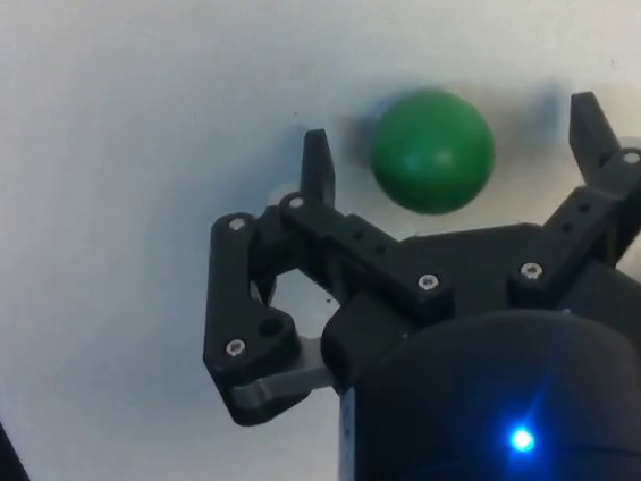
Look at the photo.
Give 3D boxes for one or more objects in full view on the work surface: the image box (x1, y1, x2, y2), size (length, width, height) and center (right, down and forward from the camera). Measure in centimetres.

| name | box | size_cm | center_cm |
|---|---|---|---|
| green ball | [371, 91, 495, 214] | [3.7, 3.6, 4.4] | [3.8, -3.6, 23.7] |

